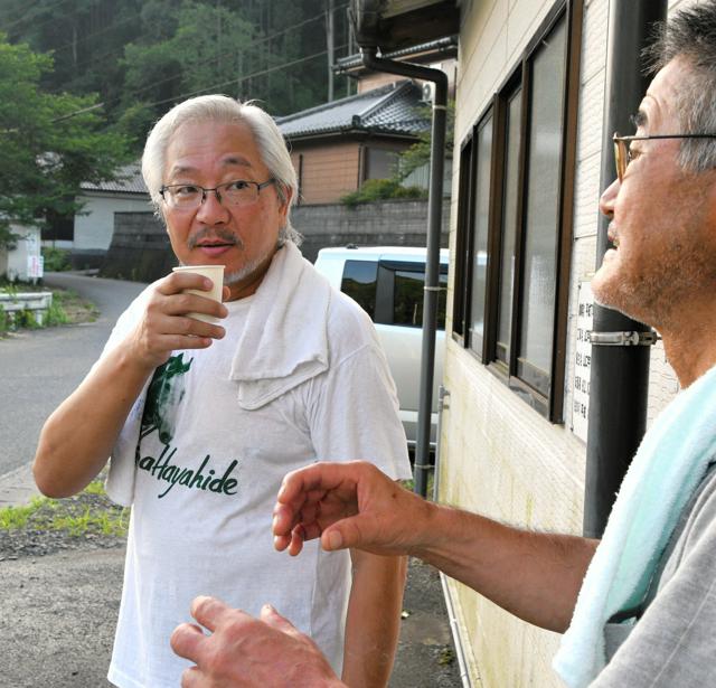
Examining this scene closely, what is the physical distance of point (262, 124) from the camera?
2.34 metres

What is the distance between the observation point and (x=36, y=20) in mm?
63062

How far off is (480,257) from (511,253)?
134 cm

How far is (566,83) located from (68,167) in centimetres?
3429

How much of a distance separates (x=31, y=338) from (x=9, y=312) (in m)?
1.84

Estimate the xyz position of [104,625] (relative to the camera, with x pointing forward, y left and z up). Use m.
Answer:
(5.07, 1.40, -1.56)

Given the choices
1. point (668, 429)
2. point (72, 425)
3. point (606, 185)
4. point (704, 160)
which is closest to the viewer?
point (668, 429)

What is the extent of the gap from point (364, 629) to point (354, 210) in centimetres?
2539

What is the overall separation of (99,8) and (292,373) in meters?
70.3

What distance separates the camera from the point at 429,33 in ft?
22.6

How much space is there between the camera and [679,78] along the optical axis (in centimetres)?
120

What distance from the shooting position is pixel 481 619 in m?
4.04

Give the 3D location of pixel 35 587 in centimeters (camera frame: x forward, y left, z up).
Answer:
(556, 196, -148)

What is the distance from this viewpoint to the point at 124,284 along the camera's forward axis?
3712 centimetres

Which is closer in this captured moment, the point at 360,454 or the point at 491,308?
the point at 360,454

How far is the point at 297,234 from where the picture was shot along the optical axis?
108 inches

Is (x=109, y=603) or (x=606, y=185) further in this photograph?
(x=109, y=603)

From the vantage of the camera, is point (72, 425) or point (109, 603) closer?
point (72, 425)

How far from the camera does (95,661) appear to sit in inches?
182

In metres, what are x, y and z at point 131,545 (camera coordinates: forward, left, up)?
(2.28, 0.56, -0.50)

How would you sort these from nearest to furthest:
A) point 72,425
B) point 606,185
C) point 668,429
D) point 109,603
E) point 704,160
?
point 668,429 → point 704,160 → point 606,185 → point 72,425 → point 109,603

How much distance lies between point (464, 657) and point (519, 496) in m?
1.51

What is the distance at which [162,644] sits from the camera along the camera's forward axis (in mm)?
2094
